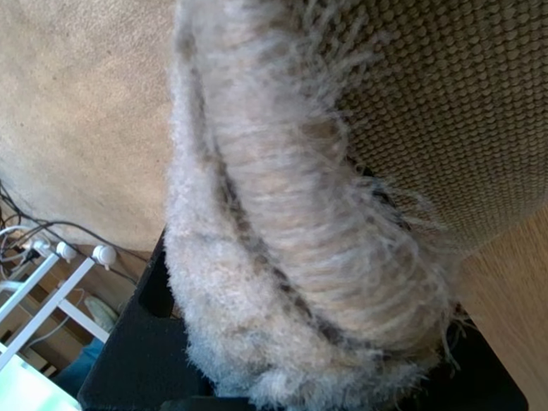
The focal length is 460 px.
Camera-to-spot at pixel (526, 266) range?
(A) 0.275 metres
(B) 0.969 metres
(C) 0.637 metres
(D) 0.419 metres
D
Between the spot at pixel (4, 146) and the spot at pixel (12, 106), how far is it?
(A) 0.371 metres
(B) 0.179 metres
B
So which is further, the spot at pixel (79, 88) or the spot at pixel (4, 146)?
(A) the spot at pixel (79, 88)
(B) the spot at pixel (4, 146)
B
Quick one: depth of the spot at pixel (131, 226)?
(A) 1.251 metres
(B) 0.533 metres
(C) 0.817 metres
C
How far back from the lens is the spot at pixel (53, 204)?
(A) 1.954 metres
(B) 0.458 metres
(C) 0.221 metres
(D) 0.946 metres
D
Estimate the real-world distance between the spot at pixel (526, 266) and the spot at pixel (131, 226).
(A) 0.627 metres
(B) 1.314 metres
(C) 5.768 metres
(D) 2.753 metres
A
